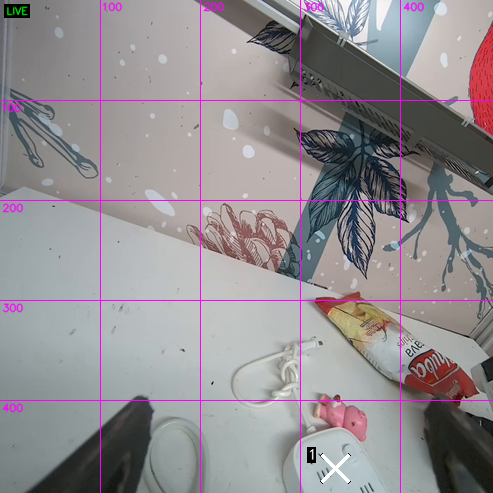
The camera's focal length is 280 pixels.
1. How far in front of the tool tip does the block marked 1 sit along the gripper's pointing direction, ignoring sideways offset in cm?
I'd say 10.3 centimetres.
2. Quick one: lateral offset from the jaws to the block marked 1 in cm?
5.2 centimetres right, roughly.
